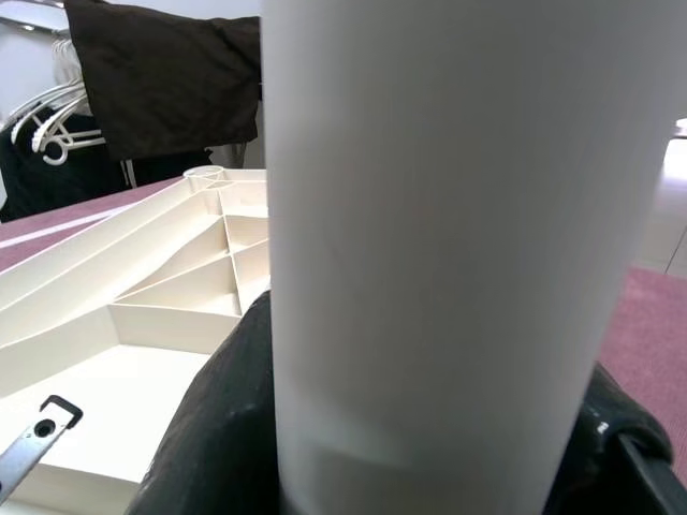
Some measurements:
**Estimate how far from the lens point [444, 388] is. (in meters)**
0.056 m

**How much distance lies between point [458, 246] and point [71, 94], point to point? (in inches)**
35.9 in

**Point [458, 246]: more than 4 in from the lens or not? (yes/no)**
No

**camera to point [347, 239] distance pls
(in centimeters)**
5.3 cm

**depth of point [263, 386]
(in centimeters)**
6.2 cm

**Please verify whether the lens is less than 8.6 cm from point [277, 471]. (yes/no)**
Yes

